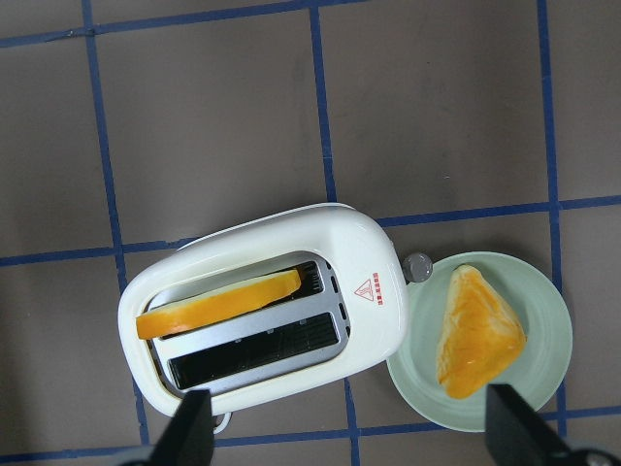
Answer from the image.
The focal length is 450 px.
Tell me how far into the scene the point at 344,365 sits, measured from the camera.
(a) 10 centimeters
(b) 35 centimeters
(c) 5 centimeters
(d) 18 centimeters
b
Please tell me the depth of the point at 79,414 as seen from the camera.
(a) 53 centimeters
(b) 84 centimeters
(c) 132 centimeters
a
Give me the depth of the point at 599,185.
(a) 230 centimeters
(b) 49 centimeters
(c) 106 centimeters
b
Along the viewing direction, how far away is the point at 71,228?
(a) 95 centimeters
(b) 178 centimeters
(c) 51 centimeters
c
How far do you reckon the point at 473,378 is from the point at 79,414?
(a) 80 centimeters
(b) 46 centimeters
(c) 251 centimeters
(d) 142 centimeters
b
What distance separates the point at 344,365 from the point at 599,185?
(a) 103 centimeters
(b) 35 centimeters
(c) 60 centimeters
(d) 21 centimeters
b
